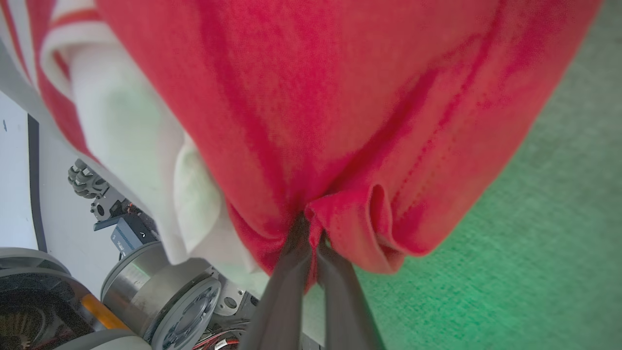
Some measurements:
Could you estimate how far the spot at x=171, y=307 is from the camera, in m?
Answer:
about 0.278 meters
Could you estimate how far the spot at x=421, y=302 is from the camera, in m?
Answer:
about 0.097 meters
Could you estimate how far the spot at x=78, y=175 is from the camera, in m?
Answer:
about 0.395 meters
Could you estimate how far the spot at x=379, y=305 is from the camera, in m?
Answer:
about 0.104 meters
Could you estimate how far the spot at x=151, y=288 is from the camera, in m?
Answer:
about 0.278 meters
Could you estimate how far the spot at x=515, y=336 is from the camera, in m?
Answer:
about 0.084 meters
